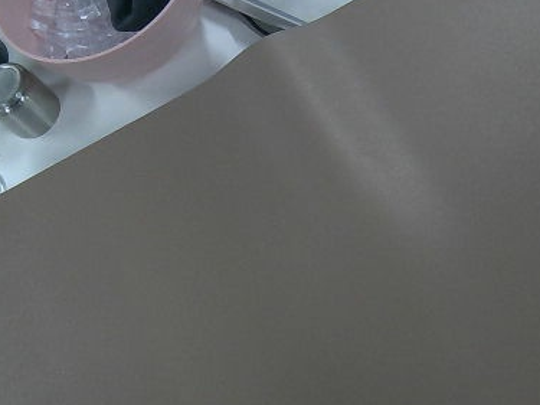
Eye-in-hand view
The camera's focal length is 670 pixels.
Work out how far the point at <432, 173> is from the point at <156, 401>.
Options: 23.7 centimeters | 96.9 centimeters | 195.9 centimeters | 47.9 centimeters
23.7 centimeters
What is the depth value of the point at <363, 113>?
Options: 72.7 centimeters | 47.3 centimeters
47.3 centimeters
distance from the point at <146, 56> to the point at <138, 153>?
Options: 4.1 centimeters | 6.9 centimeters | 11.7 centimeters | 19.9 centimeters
11.7 centimeters
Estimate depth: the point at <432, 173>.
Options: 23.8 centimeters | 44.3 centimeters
44.3 centimeters
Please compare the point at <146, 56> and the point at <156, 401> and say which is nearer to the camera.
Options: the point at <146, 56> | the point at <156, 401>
the point at <156, 401>
